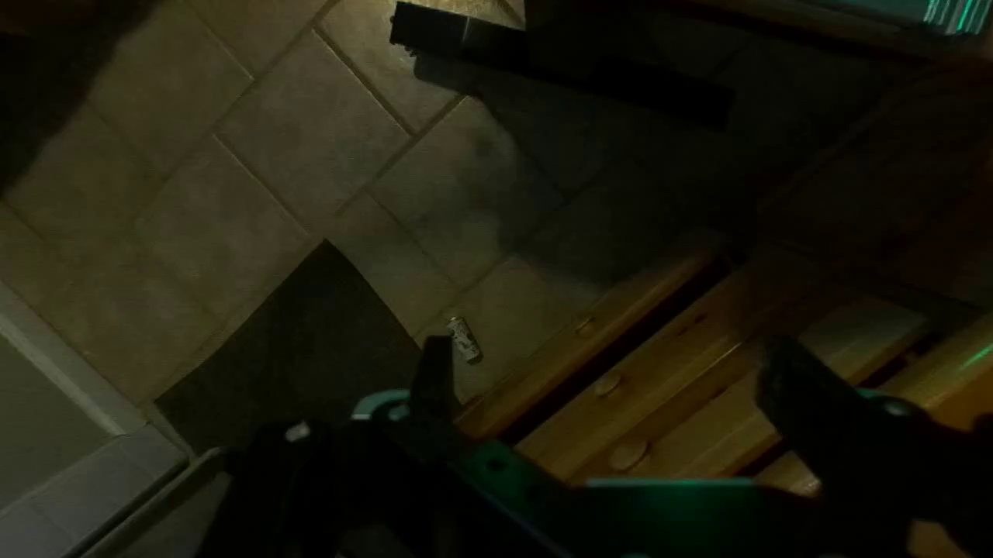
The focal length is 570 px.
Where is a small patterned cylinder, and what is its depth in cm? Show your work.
Location: (464, 339)
Endpoints: (452, 316), (476, 363)
Span in the image = √((476 - 452)² + (363 - 316)²) = 53 px
Real span ≈ 11.5 cm
Distance from the camera = focal length × real span / span in the image = 570 × 11.5 / 53 = 123.7 cm
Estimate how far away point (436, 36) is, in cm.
102.5
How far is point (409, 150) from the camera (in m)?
1.18
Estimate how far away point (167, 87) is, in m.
1.19
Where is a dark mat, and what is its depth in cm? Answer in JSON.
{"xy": [295, 356], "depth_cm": 127.2}
